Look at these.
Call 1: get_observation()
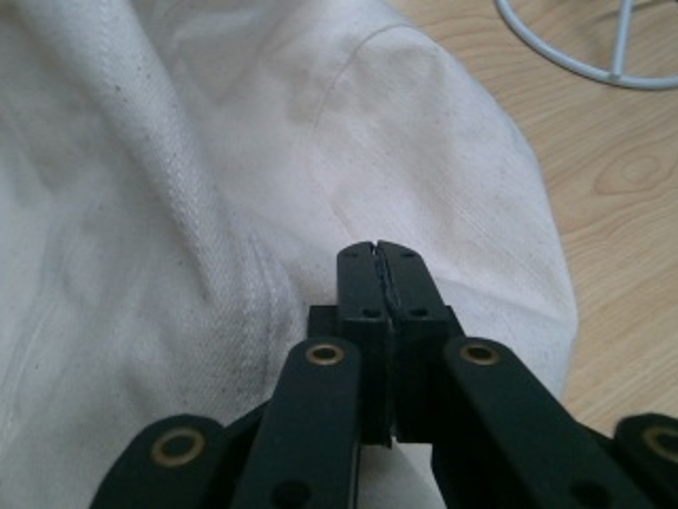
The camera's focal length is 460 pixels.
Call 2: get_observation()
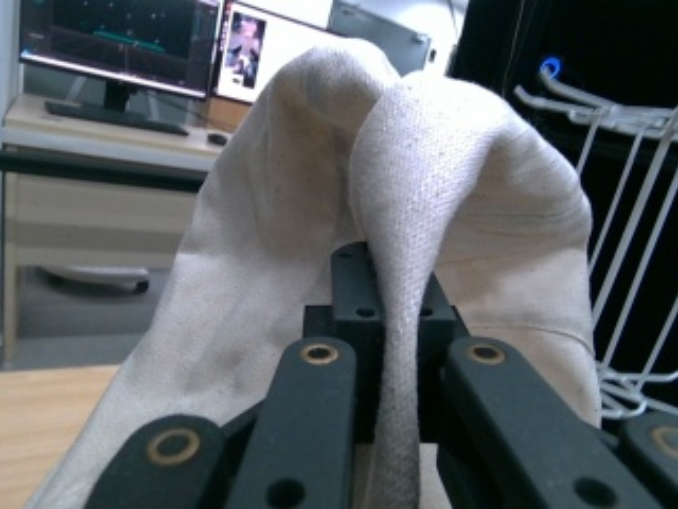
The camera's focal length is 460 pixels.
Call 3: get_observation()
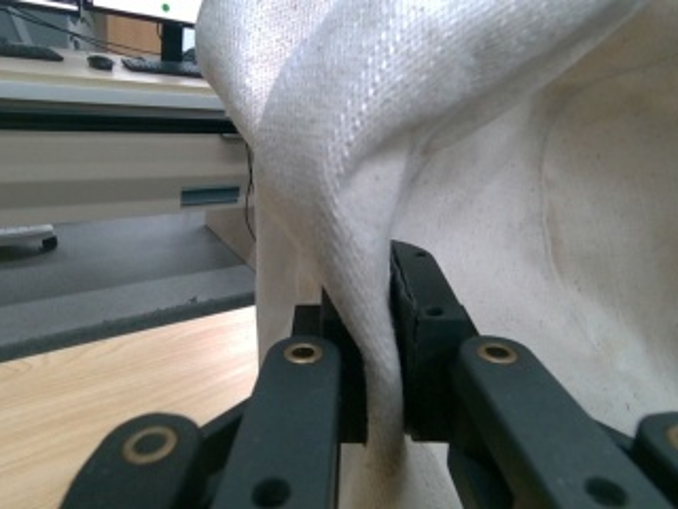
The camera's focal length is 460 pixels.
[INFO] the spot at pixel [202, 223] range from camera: 231.5 cm
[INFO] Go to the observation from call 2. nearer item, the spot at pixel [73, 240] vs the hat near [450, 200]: the hat near [450, 200]
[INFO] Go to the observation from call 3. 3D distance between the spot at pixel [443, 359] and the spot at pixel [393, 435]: 1.7 cm
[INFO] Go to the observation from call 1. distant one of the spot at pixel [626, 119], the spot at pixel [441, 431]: the spot at pixel [626, 119]
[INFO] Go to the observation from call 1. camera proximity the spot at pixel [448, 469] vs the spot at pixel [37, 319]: the spot at pixel [448, 469]
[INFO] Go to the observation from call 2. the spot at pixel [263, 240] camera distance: 17.0 cm
